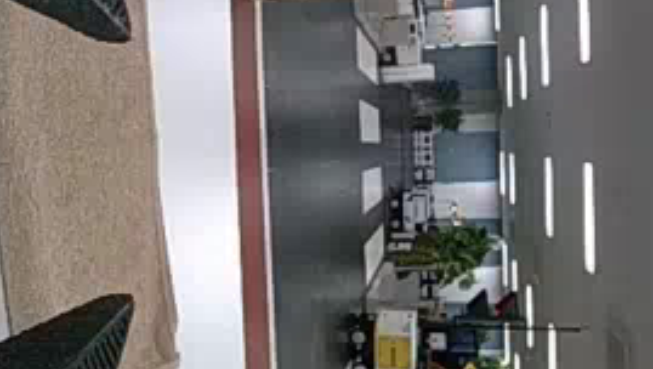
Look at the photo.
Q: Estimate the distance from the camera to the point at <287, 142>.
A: ~3.76 m
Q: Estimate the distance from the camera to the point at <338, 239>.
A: ~5.28 m
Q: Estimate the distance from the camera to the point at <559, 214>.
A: ~7.64 m
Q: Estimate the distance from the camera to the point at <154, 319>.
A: ~0.45 m
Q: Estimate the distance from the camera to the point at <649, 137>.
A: ~4.17 m
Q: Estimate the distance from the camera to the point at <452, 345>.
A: ~11.60 m
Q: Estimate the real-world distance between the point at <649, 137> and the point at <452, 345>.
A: ~8.40 m
